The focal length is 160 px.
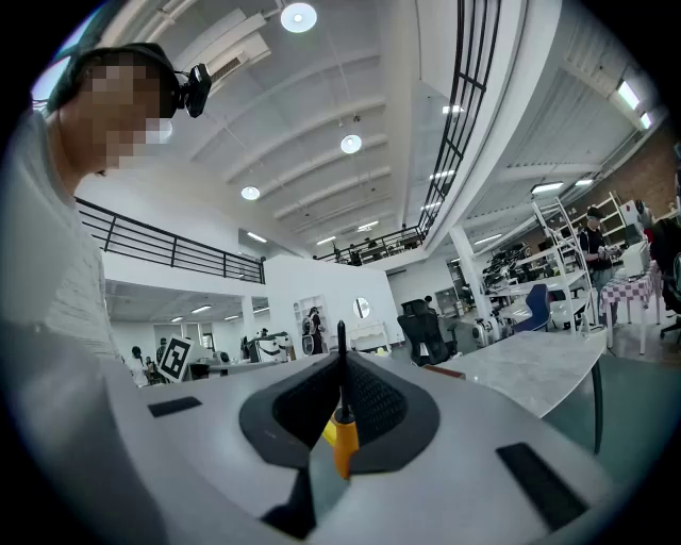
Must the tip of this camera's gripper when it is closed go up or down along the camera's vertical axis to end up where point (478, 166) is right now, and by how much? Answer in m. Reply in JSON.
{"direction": "up", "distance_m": 1.594}

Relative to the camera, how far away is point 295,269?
5.01 m

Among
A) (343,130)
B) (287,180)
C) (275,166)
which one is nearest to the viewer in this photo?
(343,130)

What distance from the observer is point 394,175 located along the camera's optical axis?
5.91 meters

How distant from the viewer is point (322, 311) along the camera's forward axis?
14.702 ft

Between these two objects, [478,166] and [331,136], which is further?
[331,136]

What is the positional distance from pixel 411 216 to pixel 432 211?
173.12 inches

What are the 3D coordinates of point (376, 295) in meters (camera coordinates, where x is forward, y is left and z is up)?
(4.391, -0.901, -0.586)

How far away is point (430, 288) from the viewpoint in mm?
5699

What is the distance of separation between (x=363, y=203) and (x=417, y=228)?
2989 millimetres

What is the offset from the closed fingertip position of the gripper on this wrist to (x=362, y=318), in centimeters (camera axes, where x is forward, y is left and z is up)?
(420.0, -51.7, -117.0)

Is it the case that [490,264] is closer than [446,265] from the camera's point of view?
Yes

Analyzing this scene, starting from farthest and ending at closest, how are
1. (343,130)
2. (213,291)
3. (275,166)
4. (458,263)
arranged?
(458,263) → (275,166) → (343,130) → (213,291)

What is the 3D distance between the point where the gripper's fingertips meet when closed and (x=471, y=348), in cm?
342.4

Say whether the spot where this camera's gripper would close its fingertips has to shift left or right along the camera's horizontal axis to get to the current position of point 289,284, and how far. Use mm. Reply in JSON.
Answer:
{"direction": "left", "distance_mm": 1697}

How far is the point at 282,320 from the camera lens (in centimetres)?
469.6

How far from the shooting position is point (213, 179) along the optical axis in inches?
166.09

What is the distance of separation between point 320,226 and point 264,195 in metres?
3.42

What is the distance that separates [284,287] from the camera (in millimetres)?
4955

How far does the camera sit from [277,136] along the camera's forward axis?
3.74m

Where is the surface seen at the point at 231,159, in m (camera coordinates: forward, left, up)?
(3.879, 3.609, 3.707)

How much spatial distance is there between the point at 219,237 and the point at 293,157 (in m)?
3.65

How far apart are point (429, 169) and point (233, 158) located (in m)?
7.61

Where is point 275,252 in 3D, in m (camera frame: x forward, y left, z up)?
(8.055, 3.625, 1.137)

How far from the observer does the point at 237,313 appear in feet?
23.11

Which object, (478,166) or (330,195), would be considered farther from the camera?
(330,195)

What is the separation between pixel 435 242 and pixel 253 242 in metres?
7.61
